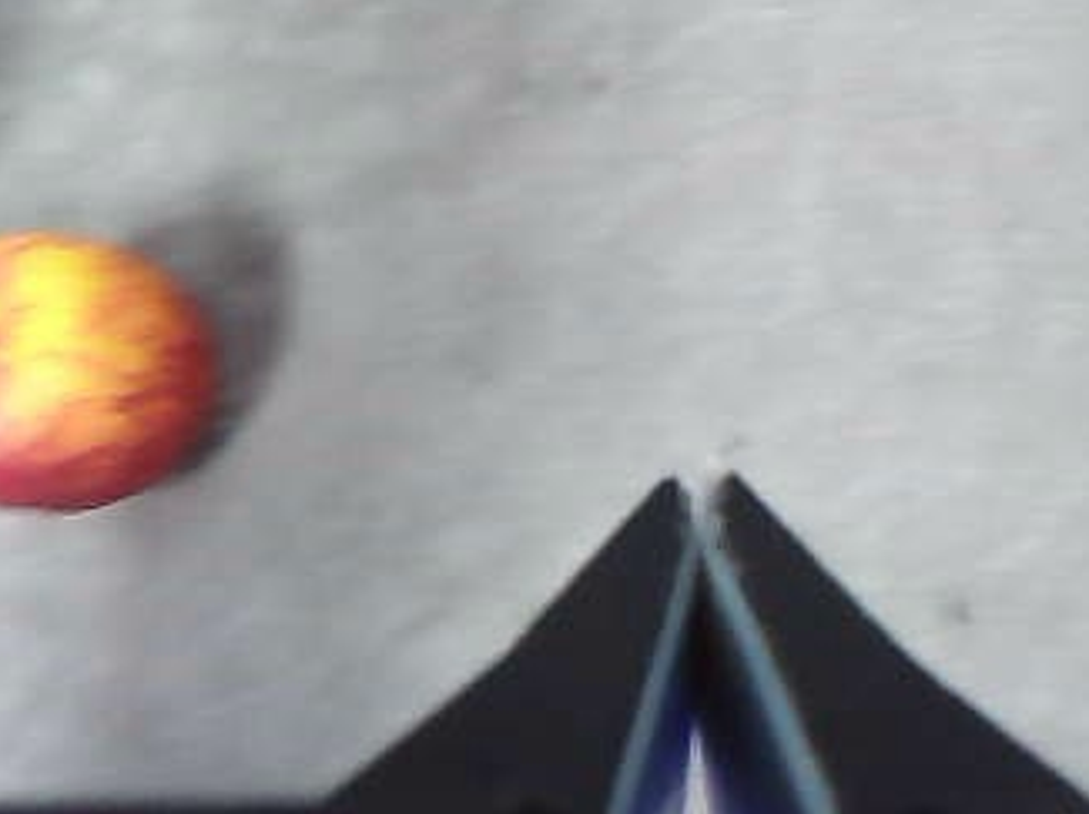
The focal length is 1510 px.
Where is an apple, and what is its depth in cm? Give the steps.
Pixel: (51, 380)
Opposite edges: (51, 232), (51, 507)
Apparent span = 507 − 232 = 275 px
Physical span ≈ 7.0 cm
Distance = focal length × physical span / apparent span = 1510 × 7.0 / 275 = 38.4 cm
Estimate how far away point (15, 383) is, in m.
0.372
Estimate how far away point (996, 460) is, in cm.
32.9
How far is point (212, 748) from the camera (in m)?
0.393
